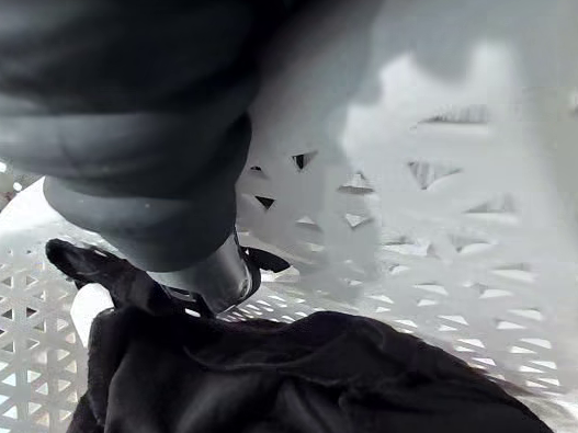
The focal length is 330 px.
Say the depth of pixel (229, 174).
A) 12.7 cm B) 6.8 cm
B
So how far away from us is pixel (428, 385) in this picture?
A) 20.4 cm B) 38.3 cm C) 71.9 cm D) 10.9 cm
D
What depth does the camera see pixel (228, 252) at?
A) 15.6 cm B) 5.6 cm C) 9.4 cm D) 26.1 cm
C
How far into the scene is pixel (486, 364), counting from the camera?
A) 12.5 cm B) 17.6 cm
A
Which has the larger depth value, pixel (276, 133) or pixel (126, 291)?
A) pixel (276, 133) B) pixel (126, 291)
B
